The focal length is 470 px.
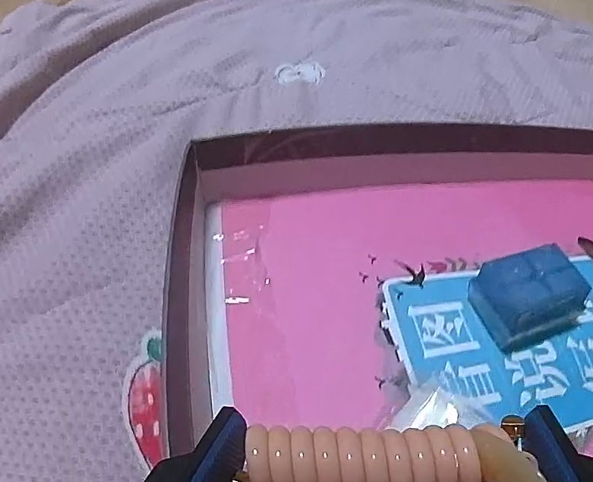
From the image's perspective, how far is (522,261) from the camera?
6.90 inches

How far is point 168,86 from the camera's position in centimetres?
30.1

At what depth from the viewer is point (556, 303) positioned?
0.164 m

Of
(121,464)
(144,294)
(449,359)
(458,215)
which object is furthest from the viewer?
(458,215)

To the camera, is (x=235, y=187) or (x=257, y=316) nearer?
(x=257, y=316)

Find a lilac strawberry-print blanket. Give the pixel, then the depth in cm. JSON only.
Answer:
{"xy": [27, 241], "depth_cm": 20.8}

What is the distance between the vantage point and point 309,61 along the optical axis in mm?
323

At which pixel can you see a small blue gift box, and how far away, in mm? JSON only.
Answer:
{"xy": [528, 291], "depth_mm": 165}

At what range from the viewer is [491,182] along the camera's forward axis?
24.5 cm

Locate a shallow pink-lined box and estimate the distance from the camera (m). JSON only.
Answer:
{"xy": [430, 154], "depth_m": 0.234}

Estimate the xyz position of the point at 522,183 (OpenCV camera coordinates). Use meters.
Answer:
(0.128, -0.036, 0.246)

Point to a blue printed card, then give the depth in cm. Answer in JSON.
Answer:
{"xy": [544, 370], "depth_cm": 16.6}

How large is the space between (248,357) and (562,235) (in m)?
0.172

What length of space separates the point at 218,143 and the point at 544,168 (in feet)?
0.594

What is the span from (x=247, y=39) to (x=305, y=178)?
0.180 meters

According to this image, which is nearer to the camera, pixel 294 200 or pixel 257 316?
pixel 257 316

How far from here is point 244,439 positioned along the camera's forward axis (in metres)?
0.102

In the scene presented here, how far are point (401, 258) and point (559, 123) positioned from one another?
187 mm

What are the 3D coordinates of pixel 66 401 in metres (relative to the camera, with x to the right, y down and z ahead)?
(-0.093, 0.058, 0.161)

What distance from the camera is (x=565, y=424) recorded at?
150 mm

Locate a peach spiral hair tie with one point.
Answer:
(369, 463)

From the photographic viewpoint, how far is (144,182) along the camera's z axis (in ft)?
0.772
